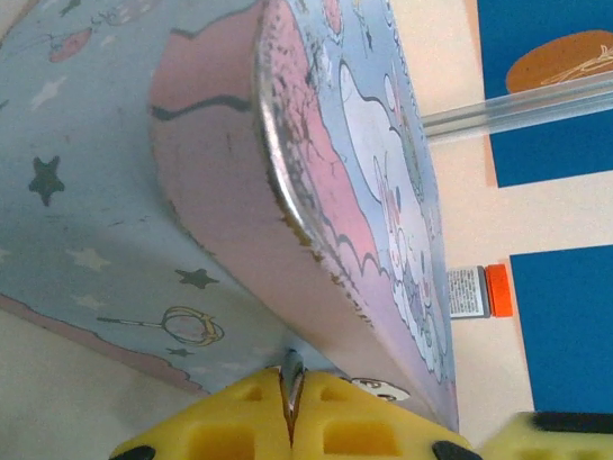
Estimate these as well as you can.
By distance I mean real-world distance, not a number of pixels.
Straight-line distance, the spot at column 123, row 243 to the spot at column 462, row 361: 0.67 meters.
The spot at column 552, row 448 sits 0.11 meters from the camera.
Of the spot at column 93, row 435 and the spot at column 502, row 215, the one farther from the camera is the spot at column 502, row 215.
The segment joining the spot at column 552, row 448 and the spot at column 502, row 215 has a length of 0.64 meters.
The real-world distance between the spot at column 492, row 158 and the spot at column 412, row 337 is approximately 0.71 meters.
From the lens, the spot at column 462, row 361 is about 0.66 meters away.
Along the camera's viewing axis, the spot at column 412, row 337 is 0.10 meters out.
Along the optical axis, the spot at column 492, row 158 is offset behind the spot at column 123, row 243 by 0.67 meters.
